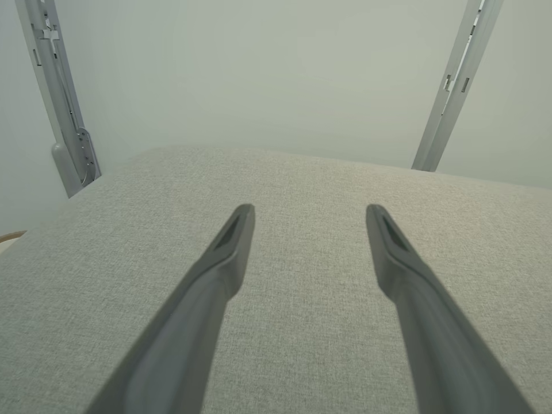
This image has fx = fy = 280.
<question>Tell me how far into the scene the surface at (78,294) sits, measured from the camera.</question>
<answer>Approximately 9.4 in.</answer>
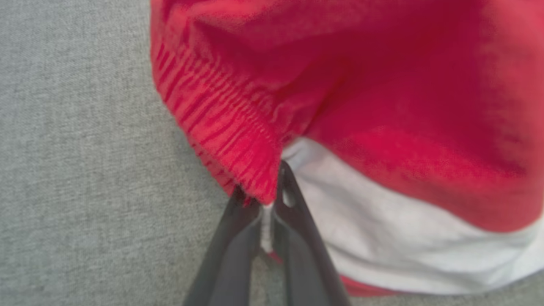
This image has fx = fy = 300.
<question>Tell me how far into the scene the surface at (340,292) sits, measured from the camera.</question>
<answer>Approximately 2.5 in.</answer>
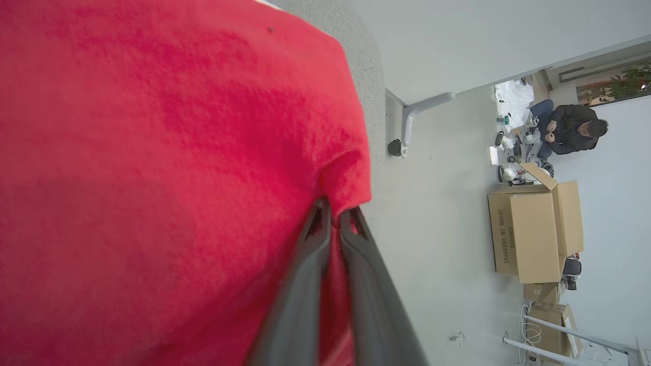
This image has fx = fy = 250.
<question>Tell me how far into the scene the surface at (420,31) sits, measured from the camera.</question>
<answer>Approximately 23.0 in.</answer>
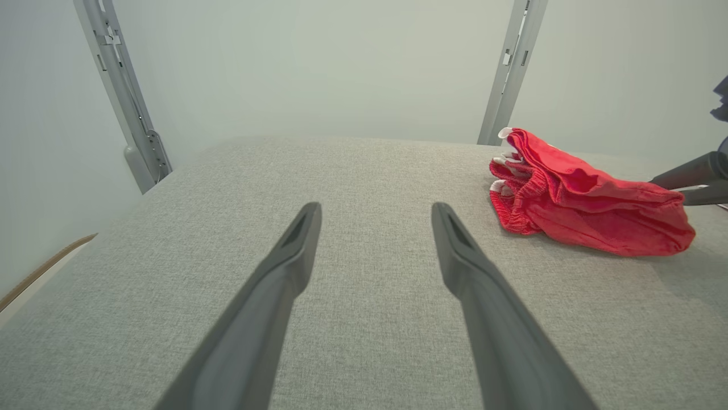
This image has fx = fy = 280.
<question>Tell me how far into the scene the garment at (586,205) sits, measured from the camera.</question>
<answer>Approximately 9.7 in.</answer>
